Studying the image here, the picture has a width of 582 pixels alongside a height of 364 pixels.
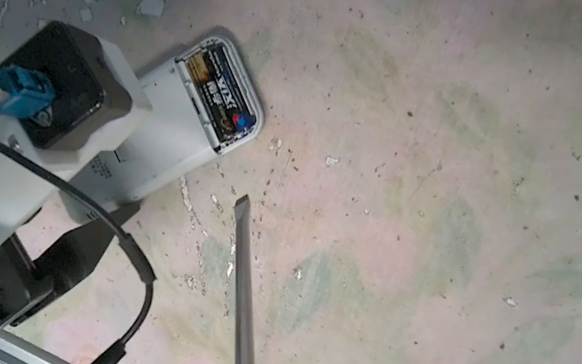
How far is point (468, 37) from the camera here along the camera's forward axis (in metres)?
0.257

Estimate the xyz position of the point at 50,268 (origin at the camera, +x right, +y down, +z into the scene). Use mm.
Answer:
(-115, 39, 229)

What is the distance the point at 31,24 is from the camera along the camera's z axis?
0.302 metres

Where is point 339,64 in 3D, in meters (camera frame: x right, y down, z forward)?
(0.024, -0.055, 0.270)

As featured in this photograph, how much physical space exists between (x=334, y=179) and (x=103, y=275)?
0.160 meters

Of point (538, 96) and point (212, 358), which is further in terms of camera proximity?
point (212, 358)

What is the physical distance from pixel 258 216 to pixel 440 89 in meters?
0.113

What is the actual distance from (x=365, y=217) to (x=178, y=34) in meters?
0.140

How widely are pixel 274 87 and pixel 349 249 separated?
9.2 centimetres

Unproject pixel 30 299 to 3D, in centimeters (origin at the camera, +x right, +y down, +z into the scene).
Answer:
(-11.5, 4.9, 20.9)

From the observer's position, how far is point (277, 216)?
0.287 metres

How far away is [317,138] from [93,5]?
0.488ft

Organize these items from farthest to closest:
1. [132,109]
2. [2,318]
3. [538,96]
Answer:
1. [538,96]
2. [2,318]
3. [132,109]

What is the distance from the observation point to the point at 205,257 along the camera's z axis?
0.299 metres

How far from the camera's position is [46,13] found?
11.77 inches

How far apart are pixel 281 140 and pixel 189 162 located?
0.052m

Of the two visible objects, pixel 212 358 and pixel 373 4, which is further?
pixel 212 358

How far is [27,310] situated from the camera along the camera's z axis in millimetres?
218

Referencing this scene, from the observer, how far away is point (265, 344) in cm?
29.9

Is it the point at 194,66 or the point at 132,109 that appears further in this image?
the point at 194,66

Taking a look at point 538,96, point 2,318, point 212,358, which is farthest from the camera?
point 212,358

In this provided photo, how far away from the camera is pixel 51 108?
0.178 metres

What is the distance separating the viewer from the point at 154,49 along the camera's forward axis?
0.289 m
